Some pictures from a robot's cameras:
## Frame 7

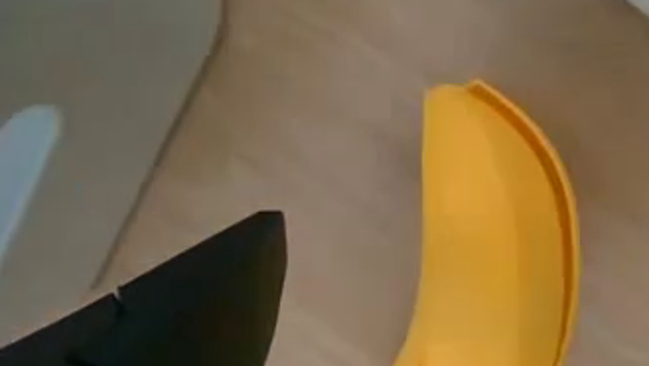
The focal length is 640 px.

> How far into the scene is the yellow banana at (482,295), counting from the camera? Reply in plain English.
5.3 inches from the camera.
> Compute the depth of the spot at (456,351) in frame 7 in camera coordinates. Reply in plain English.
That's 5.5 inches.
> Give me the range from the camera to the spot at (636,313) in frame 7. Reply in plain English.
Estimated at 5.8 inches.
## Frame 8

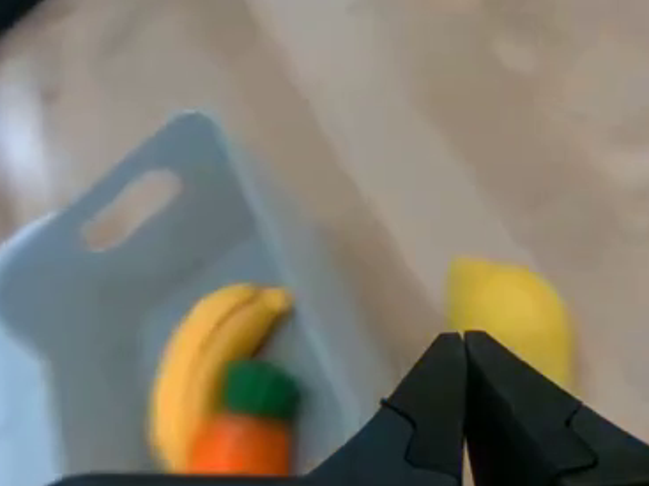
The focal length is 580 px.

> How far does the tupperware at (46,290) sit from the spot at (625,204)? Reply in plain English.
Estimated: 10.3 inches.
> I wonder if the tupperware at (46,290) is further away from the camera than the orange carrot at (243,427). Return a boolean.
true
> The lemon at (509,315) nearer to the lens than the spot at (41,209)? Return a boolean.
true
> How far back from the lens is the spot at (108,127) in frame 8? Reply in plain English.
17.5 inches.
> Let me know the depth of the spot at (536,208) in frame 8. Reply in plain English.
It's about 9.3 inches away.
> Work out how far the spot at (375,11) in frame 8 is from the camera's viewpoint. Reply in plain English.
13.6 inches from the camera.
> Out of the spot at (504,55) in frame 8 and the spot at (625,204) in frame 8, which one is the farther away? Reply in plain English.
That would be the spot at (504,55) in frame 8.
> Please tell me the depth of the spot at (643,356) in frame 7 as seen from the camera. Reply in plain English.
Roughly 5.9 inches.
